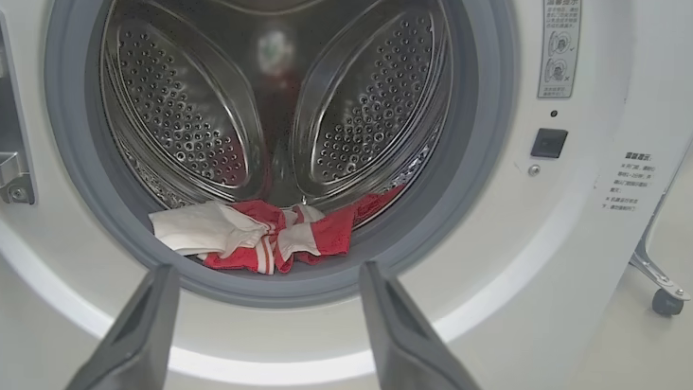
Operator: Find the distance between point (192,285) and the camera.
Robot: Approximately 15.3 in.
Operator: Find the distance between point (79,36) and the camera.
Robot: Approximately 11.6 in.
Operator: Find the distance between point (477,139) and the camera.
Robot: Approximately 14.3 in.
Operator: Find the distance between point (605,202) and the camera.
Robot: Approximately 15.2 in.
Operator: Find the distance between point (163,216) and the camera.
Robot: Approximately 14.4 in.
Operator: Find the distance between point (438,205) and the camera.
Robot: Approximately 15.2 in.
